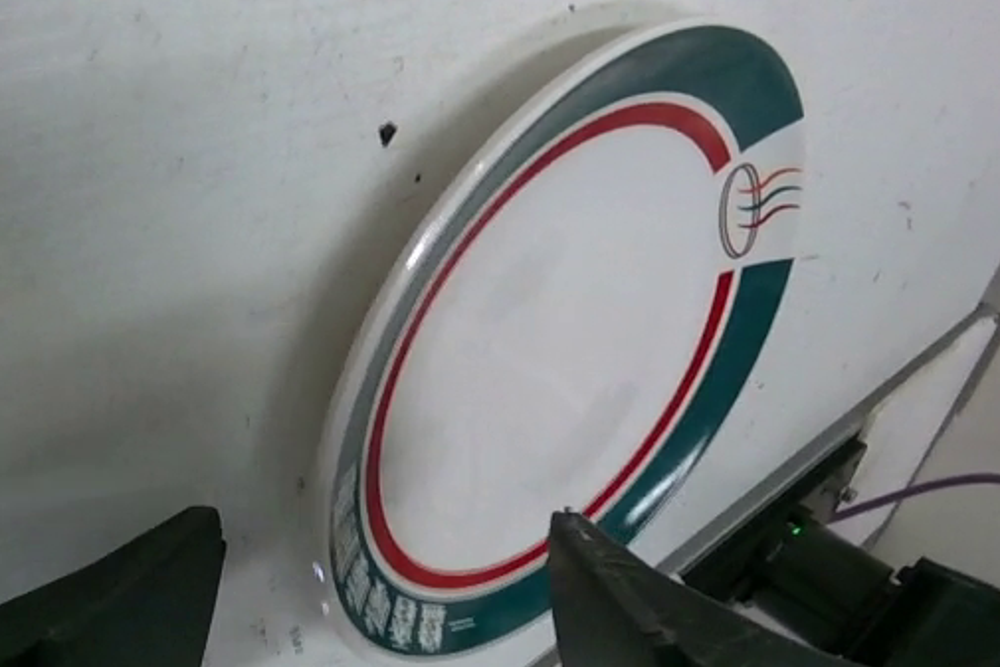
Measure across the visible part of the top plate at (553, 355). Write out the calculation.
Physical span: about 16.7 cm
Edge pixels: (362, 638), (760, 40)
Span in pixels = sqrt((760 - 362)^2 + (638 - 40)^2) = 718 px
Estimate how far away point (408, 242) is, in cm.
14.6
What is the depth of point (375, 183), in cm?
14.1
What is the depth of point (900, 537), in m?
0.726
